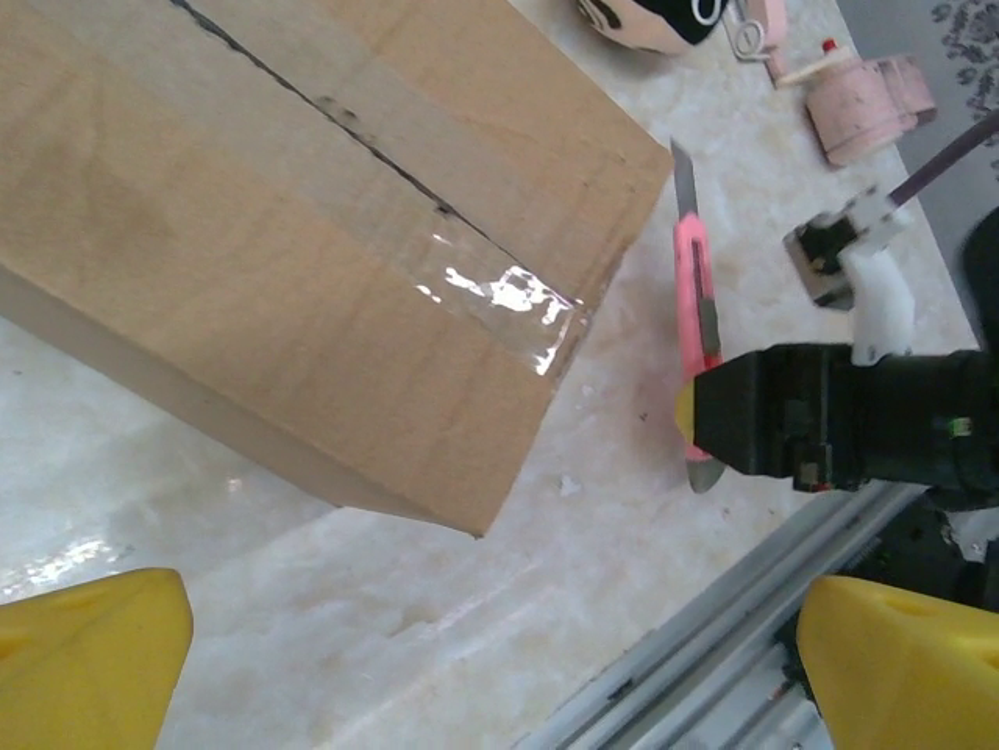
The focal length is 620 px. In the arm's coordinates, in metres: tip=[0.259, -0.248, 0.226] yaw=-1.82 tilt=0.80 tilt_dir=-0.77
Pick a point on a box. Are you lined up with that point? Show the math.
Box: pixel (334, 227)
Where the gripper would land if it went straight down: (279, 543)
Offset right in the image ≈ -0.019 m (measured in the arm's xy plane; from this camera angle, the point appears right of the landing spot)
Offset up in the image ≈ 0.078 m
Image right, in the arm's axes = (cos(yaw), sin(yaw)) = (cos(-1.82), sin(-1.82)) = (-0.247, -0.969)
Image up, in the arm's axes = (-sin(yaw), cos(yaw)) = (0.969, -0.247)
Move = offset right * image right + offset up * image up = -0.019 * (-0.247, -0.969) + 0.078 * (0.969, -0.247) = (0.080, -0.001) m
New position = tip + move = (0.259, -0.248) + (0.080, -0.001) = (0.339, -0.249) m
Length of the move = sqrt(0.080^2 + (-0.001)^2) = 0.080 m
Lined up (within 0.02 m)? 0.080 >= 0.02, so no
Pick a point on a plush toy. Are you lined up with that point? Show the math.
Plush toy: pixel (667, 27)
Where the gripper would land if it went straight down: (279, 543)
Offset right in the image ≈ 0.189 m
Offset up in the image ≈ 0.301 m
Image right, in the arm's axes = (cos(yaw), sin(yaw)) = (cos(-1.82), sin(-1.82)) = (-0.247, -0.969)
Image up, in the arm's axes = (-sin(yaw), cos(yaw)) = (0.969, -0.247)
Move = offset right * image right + offset up * image up = 0.189 * (-0.247, -0.969) + 0.301 * (0.969, -0.247) = (0.245, -0.257) m
New position = tip + move = (0.259, -0.248) + (0.245, -0.257) = (0.504, -0.505) m
Length of the move = sqrt(0.245^2 + (-0.257)^2) = 0.355 m
Lined up (within 0.02 m)? 0.355 >= 0.02, so no
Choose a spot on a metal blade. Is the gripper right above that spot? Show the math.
Metal blade: pixel (684, 196)
Where the gripper would land if it went straight down: (279, 543)
Offset right in the image ≈ 0.237 m
Offset up in the image ≈ 0.223 m
Image right, in the arm's axes = (cos(yaw), sin(yaw)) = (cos(-1.82), sin(-1.82)) = (-0.247, -0.969)
Image up, in the arm's axes = (-sin(yaw), cos(yaw)) = (0.969, -0.247)
Move = offset right * image right + offset up * image up = 0.237 * (-0.247, -0.969) + 0.223 * (0.969, -0.247) = (0.158, -0.285) m
New position = tip + move = (0.259, -0.248) + (0.158, -0.285) = (0.417, -0.533) m
Length of the move = sqrt(0.158^2 + (-0.285)^2) = 0.326 m
Lined up (within 0.02 m)? 0.326 >= 0.02, so no
